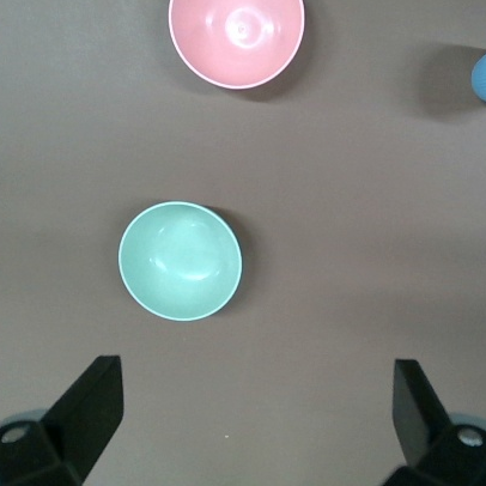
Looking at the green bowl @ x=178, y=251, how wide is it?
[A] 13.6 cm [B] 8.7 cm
A
